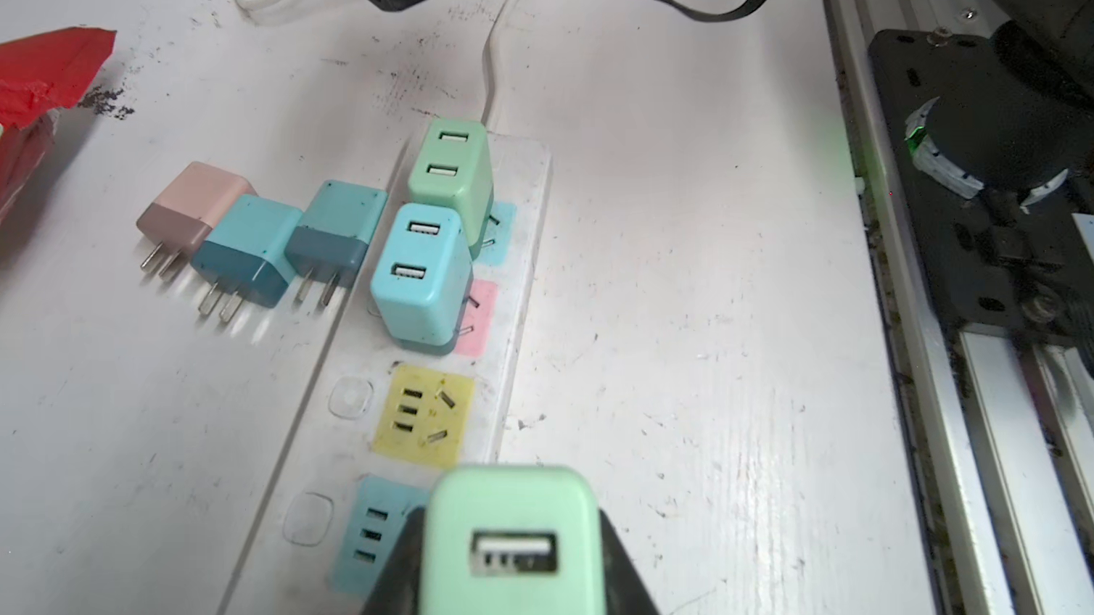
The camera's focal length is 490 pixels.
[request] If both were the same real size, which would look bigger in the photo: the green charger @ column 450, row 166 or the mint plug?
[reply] the mint plug
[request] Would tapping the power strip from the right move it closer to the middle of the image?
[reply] no
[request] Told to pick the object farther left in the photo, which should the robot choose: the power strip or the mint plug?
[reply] the power strip
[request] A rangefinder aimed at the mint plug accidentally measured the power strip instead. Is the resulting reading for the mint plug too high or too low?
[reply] too high
